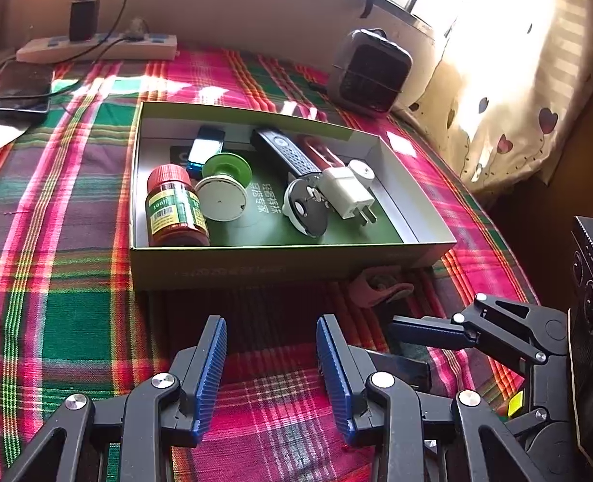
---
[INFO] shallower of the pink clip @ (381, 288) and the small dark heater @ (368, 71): The pink clip
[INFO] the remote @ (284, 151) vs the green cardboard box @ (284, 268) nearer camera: The green cardboard box
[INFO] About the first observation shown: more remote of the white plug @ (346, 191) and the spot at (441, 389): The white plug @ (346, 191)
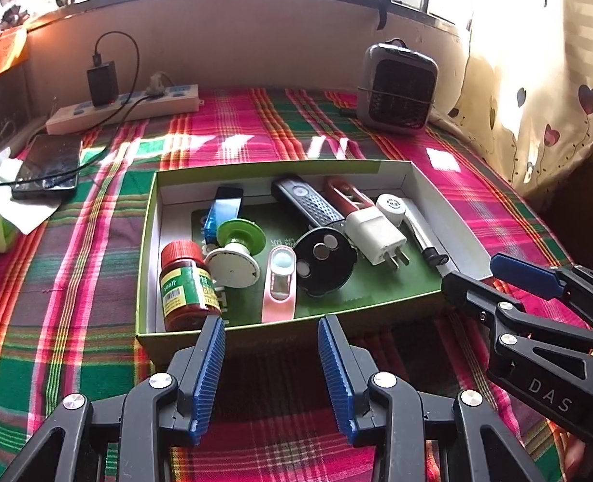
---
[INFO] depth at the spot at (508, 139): 48.2cm
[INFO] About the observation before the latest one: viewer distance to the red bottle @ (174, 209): 13.8cm
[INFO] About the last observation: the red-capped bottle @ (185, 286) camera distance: 14.7cm
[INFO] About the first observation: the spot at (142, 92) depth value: 25.9cm
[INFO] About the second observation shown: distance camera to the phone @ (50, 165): 23.8cm
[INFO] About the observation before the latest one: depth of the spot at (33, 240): 12.4cm
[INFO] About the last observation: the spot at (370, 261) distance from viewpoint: 21.8cm
